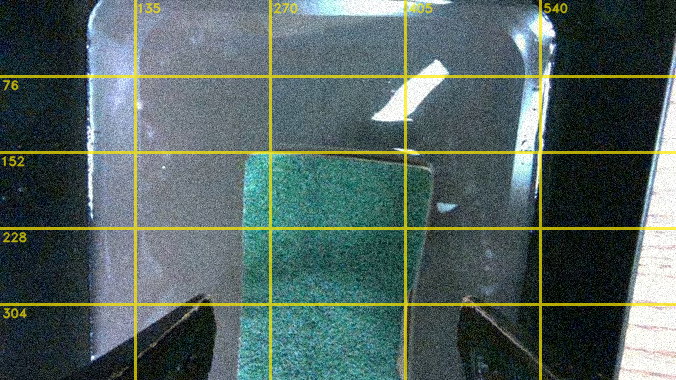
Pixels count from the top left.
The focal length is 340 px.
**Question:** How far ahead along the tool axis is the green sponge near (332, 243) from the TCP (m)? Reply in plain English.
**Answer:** Counting only the direction the gripper points, the green sponge near (332, 243) is ahead of the jaw tips by 0.014 m.

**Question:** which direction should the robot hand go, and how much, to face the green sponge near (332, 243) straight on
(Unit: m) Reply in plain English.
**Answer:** Depth aside, aligning with the green sponge near (332, 243) needs a move of 0.000 m to the left and 0.014 m up.

